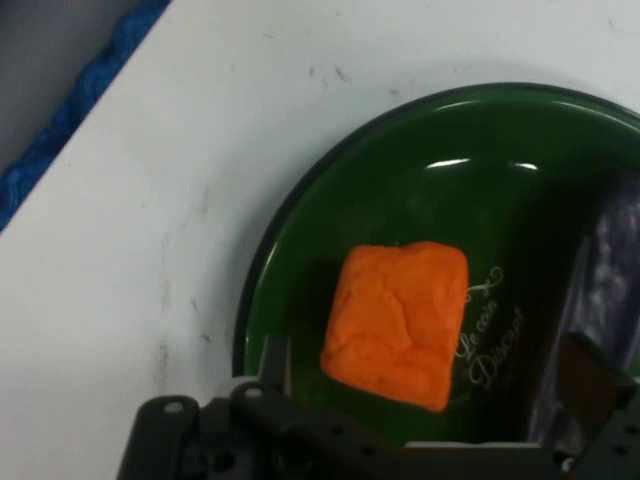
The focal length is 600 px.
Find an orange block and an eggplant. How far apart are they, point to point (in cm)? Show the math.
Orange block: pixel (398, 323), depth ~ 21.8 cm
Eggplant: pixel (606, 290), depth ~ 23.4 cm
Offset across the image ~ 8.2 cm
Depth offset = 23.4 - 21.8 = 1.6 cm
Total distance = sqrt(offset across the image**2 + depth offset**2) = sqrt(8.2**2 + 1.6**2) = 8.4 cm
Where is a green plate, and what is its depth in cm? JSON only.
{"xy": [300, 241], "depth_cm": 25.8}
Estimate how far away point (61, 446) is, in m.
0.259
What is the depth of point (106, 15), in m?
0.489
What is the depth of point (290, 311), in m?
0.259
